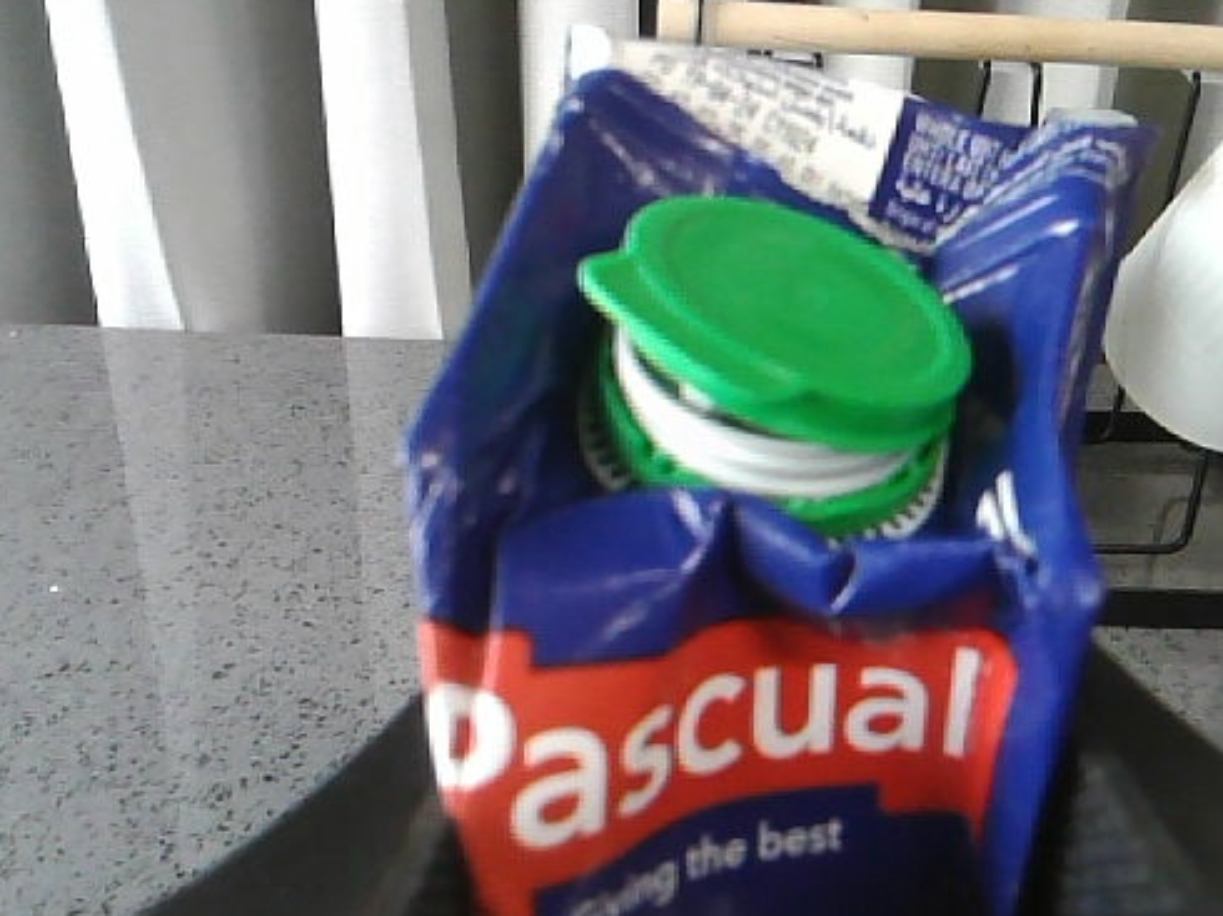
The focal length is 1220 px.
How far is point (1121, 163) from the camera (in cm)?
9.7
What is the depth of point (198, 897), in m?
0.070
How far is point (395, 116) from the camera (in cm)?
50.5
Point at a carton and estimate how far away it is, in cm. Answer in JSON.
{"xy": [762, 647], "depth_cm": 7.9}
